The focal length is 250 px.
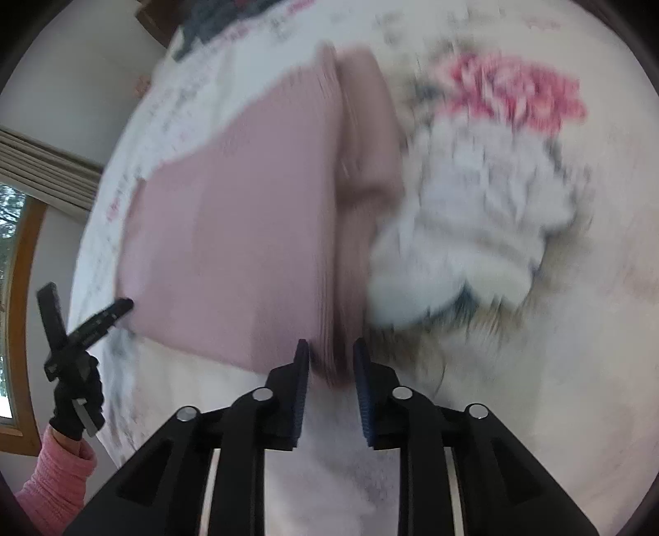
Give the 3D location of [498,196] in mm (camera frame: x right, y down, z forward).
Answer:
(87, -43, 104)

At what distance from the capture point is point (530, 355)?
0.278 ft

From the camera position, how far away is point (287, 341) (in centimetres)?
14.1

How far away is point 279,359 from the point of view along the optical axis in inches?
5.64

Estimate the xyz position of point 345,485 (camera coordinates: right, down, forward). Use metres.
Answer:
(0.009, 0.116, 0.110)

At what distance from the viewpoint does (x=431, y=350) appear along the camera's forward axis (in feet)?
0.354

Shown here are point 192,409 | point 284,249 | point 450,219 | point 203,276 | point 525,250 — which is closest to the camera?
point 192,409

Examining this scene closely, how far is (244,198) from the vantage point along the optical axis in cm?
19.1

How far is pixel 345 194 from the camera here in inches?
5.44

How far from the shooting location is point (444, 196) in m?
0.119

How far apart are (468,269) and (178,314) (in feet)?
0.781

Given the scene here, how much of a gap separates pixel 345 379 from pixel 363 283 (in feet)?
0.166

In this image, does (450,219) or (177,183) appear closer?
(450,219)

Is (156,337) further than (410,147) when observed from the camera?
Yes

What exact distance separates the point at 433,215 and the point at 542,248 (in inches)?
2.39

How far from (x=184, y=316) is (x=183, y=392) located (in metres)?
0.074

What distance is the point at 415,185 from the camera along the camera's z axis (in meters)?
0.128
